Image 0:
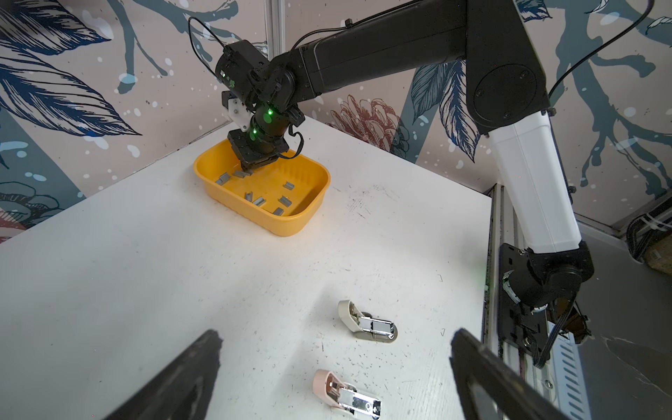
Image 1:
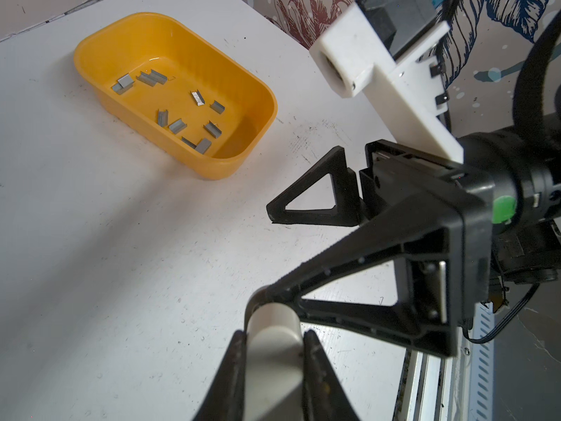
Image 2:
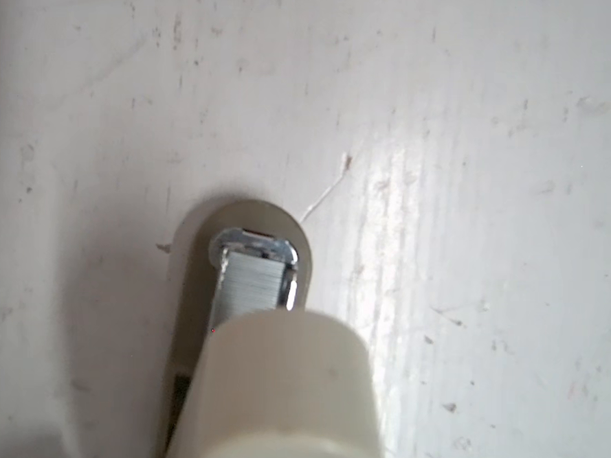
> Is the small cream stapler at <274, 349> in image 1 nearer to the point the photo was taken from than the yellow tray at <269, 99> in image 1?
yep
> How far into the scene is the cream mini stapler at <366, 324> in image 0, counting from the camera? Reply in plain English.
Seen from the camera, the cream mini stapler at <366, 324> in image 0 lies at a depth of 33.8 centimeters.
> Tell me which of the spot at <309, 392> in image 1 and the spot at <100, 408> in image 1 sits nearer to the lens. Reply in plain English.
Depth-wise, of the spot at <309, 392> in image 1 and the spot at <100, 408> in image 1, the nearer is the spot at <309, 392> in image 1.
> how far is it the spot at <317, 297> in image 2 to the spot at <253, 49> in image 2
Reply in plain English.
A straight line from the spot at <317, 297> in image 2 to the spot at <253, 49> in image 2 would be 5.7 centimeters long.
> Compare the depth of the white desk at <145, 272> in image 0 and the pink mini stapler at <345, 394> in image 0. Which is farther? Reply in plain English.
Depth comparison of the white desk at <145, 272> in image 0 and the pink mini stapler at <345, 394> in image 0: the farther is the white desk.
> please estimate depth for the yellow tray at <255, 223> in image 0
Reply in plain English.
The camera sees the yellow tray at <255, 223> in image 0 at a depth of 45.2 centimeters.
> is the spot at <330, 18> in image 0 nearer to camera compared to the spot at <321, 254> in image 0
nope
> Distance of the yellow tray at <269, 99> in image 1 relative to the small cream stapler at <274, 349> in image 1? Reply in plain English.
The 3D distance between the small cream stapler at <274, 349> in image 1 and the yellow tray at <269, 99> in image 1 comes to 33.9 centimeters.
